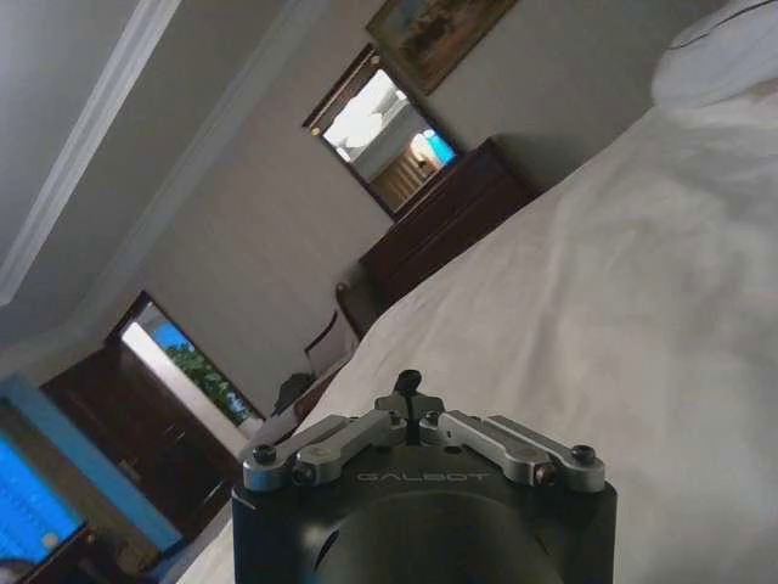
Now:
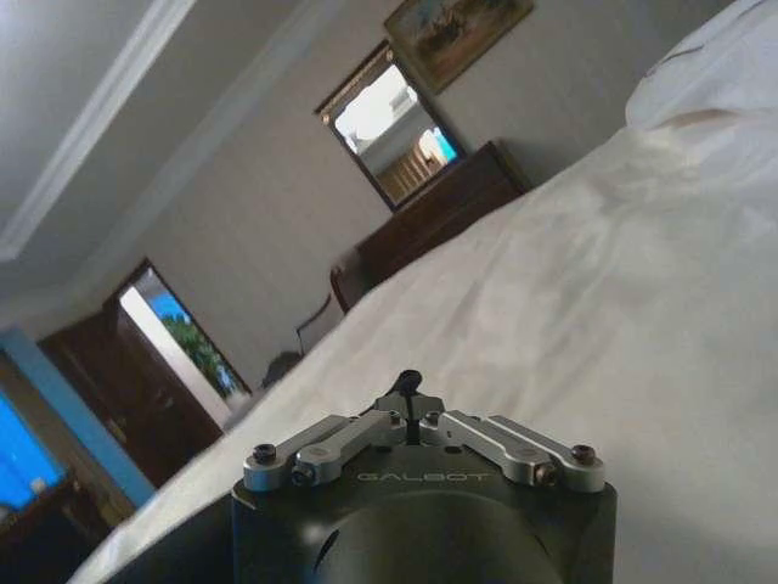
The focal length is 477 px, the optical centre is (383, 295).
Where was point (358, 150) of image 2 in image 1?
[349, 159]
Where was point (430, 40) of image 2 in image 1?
[416, 40]
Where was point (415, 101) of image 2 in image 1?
[405, 104]
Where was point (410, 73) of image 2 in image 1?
[398, 76]
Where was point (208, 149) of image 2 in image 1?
[197, 173]
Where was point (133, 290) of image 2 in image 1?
[134, 323]
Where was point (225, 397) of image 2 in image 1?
[238, 424]
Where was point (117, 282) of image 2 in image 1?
[117, 318]
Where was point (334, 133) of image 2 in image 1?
[325, 144]
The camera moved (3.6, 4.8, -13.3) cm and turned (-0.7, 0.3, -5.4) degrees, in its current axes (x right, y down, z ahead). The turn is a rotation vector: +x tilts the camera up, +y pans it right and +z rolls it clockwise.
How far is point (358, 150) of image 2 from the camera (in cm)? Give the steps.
In image 1: (349, 159)
Lens distortion: small
Without the rotation = (349, 159) rotated by (0.7, -0.3, 5.4) degrees = (360, 150)
Parallax in x = 360 - 358 = 2 px, too small to triangulate
Estimated depth ≈ 356.0 cm
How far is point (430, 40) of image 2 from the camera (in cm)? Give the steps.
In image 1: (416, 40)
Lens distortion: small
Without the rotation = (416, 40) rotated by (0.7, -0.3, 5.4) degrees = (438, 37)
Parallax in x = 438 - 430 = 8 px, too small to triangulate
Estimated depth ≈ 318.2 cm
